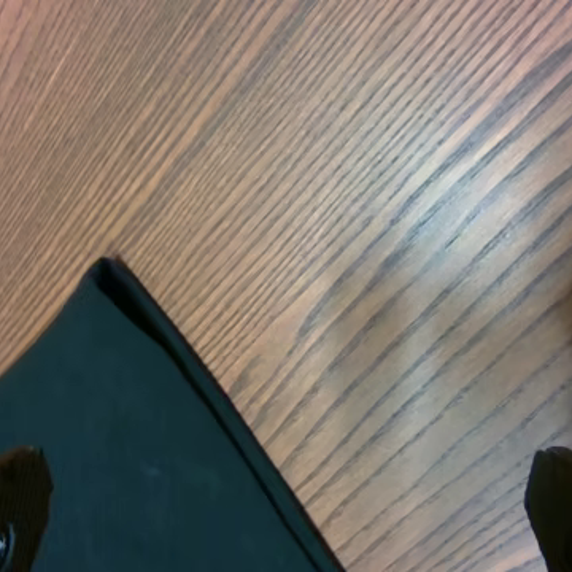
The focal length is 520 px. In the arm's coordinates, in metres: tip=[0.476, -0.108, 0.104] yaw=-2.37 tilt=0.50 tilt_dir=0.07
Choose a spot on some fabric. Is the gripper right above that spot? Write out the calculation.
Fabric: at (173, 501)
Going straight down, the gripper lands at: (401, 346)
Gap right in the image ≈ -0.106 m
Gap up in the image ≈ -0.088 m
Image right, in the arm's axes = (cos(yaw), sin(yaw)) = (cos(-2.37), sin(-2.37)) = (-0.717, -0.697)
Image up, in the arm's axes = (-sin(yaw), cos(yaw)) = (0.697, -0.717)
Move = gap right × image right + gap up × image up = -0.106 × (-0.717, -0.697) + (-0.088) × (0.697, -0.717) = (0.015, 0.137) m
New position = tip + move = (0.476, -0.108) + (0.015, 0.137) = (0.491, 0.029) m
Length of the move = √(0.015² + 0.137²) = 0.138 m
Lined up (within 0.02 m)? 0.138 ≥ 0.02, so no
